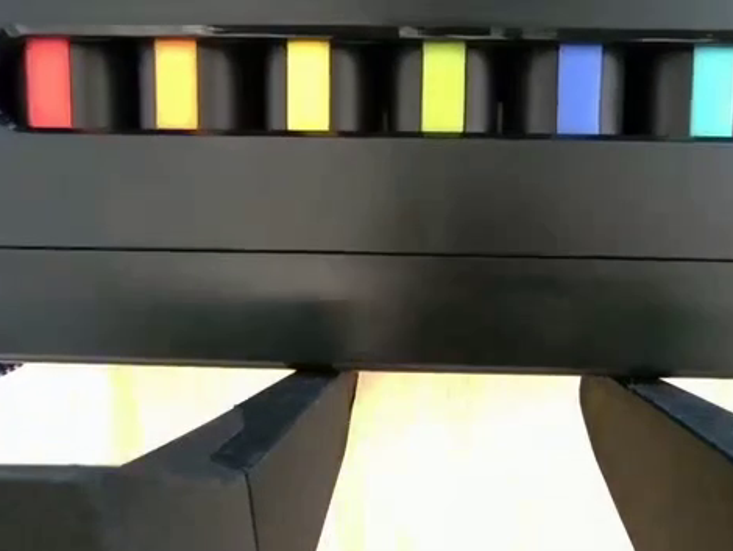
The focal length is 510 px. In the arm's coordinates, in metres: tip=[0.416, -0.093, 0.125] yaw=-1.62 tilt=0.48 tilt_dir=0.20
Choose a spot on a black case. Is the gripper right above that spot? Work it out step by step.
Black case: at (535, 255)
Going straight down, the gripper lands at: (470, 374)
Gap right in the image ≈ 0.013 m
Gap up in the image ≈ 0.022 m
Image right, in the arm's axes = (cos(yaw), sin(yaw)) = (cos(-1.62), sin(-1.62)) = (-0.049, -0.999)
Image up, in the arm's axes = (-sin(yaw), cos(yaw)) = (0.999, -0.049)
Move = gap right × image right + gap up × image up = 0.013 × (-0.049, -0.999) + 0.022 × (0.999, -0.049) = (0.021, -0.014) m
Target = tip + move = (0.416, -0.093) + (0.021, -0.014) = (0.437, -0.107) m
Distance to move = √(0.021² + (-0.014)²) = 0.025 m
Lined up (within 0.02 m)? 0.025 ≥ 0.02, so no
